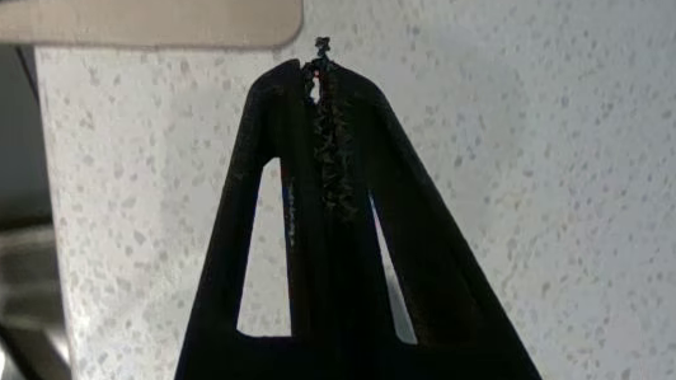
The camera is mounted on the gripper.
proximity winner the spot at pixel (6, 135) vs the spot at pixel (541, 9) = the spot at pixel (541, 9)
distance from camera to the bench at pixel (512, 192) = 32 cm
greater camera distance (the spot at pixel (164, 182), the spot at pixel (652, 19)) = the spot at pixel (652, 19)
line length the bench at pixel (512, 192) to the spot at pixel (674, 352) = 8 cm
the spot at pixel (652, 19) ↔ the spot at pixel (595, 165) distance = 7 cm
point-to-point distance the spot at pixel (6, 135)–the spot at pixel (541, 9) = 49 cm
